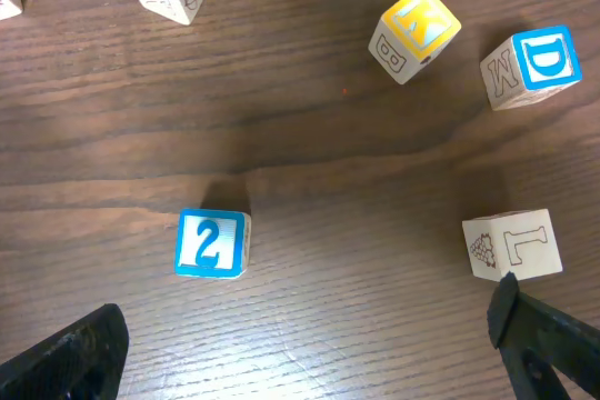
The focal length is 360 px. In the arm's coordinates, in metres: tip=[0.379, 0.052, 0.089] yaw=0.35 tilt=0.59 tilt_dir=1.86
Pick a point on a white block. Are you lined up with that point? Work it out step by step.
White block: at (510, 239)
Going straight down, the gripper lands at: (293, 293)
Error right in the picture ≈ 0.101 m
Error up in the picture ≈ 0.028 m
Picture right, in the arm's axes = (cos(yaw), sin(yaw)) = (cos(0.35), sin(0.35)) = (0.939, 0.343)
Picture up, in the arm's axes = (-sin(yaw), cos(yaw)) = (-0.343, 0.939)
Move = error right * picture right + error up * picture up = 0.101 * (0.939, 0.343) + 0.028 * (-0.343, 0.939) = (0.085, 0.061) m
Target = tip + move = (0.379, 0.052) + (0.085, 0.061) = (0.464, 0.113) m
Length of the move = sqrt(0.085^2 + 0.061^2) = 0.105 m
Lined up (within 0.02 m)? 0.105 >= 0.02, so no
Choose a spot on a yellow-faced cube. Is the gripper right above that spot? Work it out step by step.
Yellow-faced cube: at (419, 26)
Going straight down, the gripper lands at: (293, 293)
Error right in the picture ≈ 0.060 m
Error up in the picture ≈ 0.133 m
Picture right, in the arm's axes = (cos(yaw), sin(yaw)) = (cos(0.35), sin(0.35)) = (0.939, 0.343)
Picture up, in the arm's axes = (-sin(yaw), cos(yaw)) = (-0.343, 0.939)
Move = error right * picture right + error up * picture up = 0.060 * (0.939, 0.343) + 0.133 * (-0.343, 0.939) = (0.011, 0.145) m
Target = tip + move = (0.379, 0.052) + (0.011, 0.145) = (0.390, 0.197) m
Length of the move = sqrt(0.011^2 + 0.145^2) = 0.145 m
Lined up (within 0.02 m)? 0.145 >= 0.02, so no
